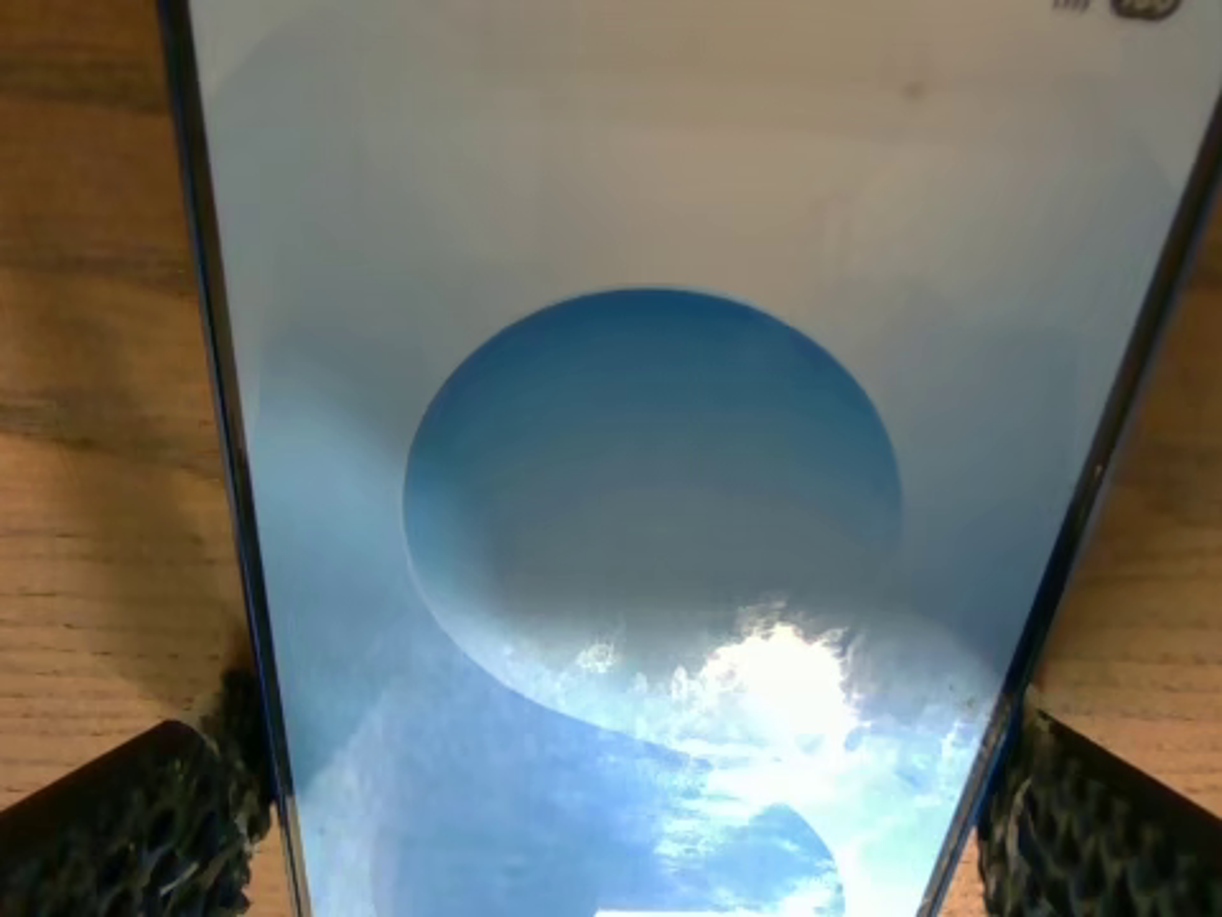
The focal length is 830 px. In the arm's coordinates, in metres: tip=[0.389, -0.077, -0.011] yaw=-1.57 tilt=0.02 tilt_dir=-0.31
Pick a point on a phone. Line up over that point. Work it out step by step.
Phone: pixel (691, 276)
Spot straight below the gripper: (625, 752)
Offset right in the image ≈ 0.005 m
Offset up in the image ≈ 0.057 m
Image right, in the arm's axes = (cos(yaw), sin(yaw)) = (cos(-1.57), sin(-1.57)) = (0.001, -1.000)
Image up, in the arm's axes = (-sin(yaw), cos(yaw)) = (1.000, 0.001)
Move = offset right × image right + offset up × image up = 0.005 × (0.001, -1.000) + 0.057 × (1.000, 0.001) = (0.057, -0.005) m
Target = tip + move = (0.389, -0.077) + (0.057, -0.005) = (0.446, -0.082) m
Distance to move = √(0.057² + (-0.005)²) = 0.057 m
Already lined up (within 0.02 m)? 0.057 ≥ 0.02, so no
